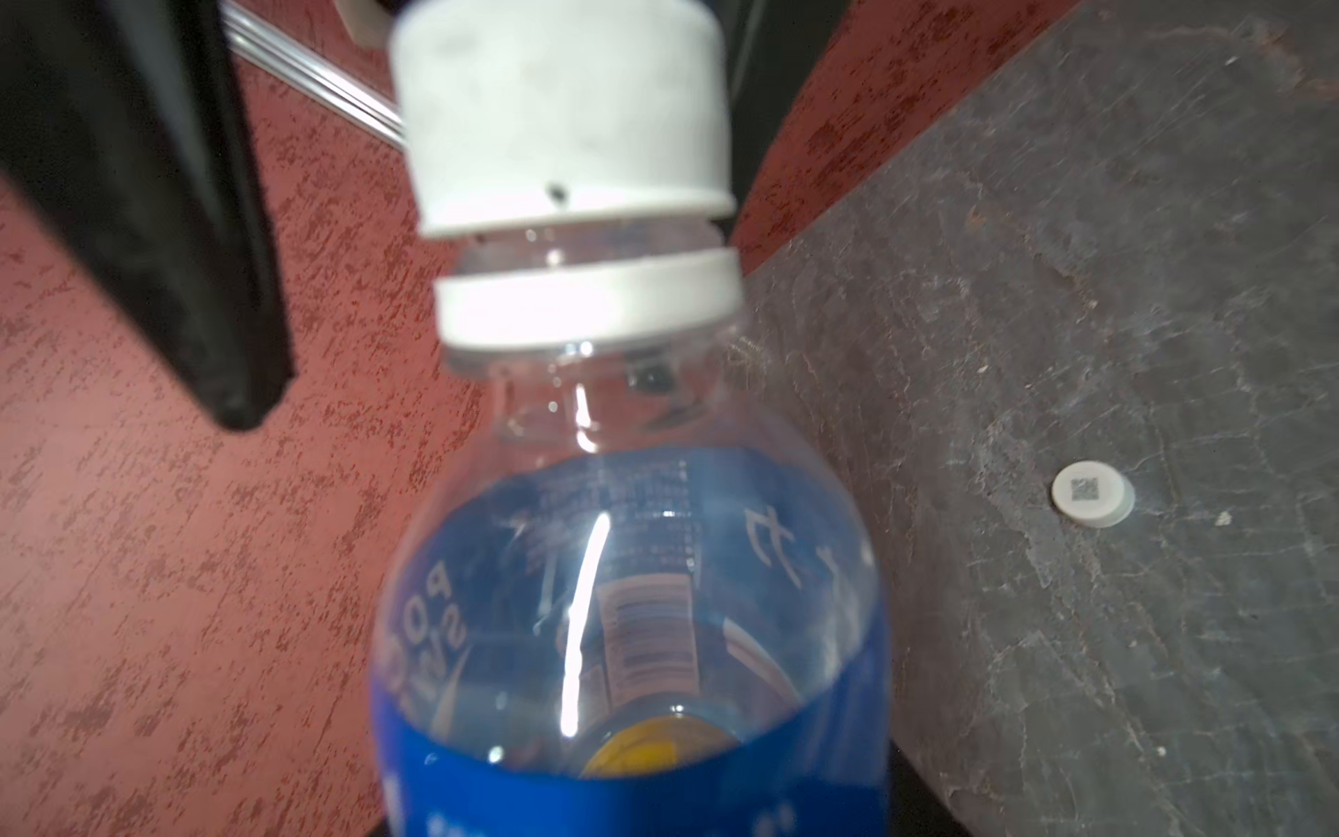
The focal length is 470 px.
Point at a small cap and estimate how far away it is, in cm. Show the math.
Pixel: (1092, 492)
Edges: (1077, 523), (1109, 465)
Span in the image = √((1109 - 1077)² + (523 - 465)²) = 66 px
Actual span ≈ 3.1 cm
Depth = focal length × actual span / span in the image = 470 × 3.1 / 66 = 22.1 cm
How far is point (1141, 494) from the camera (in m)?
0.230
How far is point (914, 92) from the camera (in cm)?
50.7
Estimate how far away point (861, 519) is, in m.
0.354
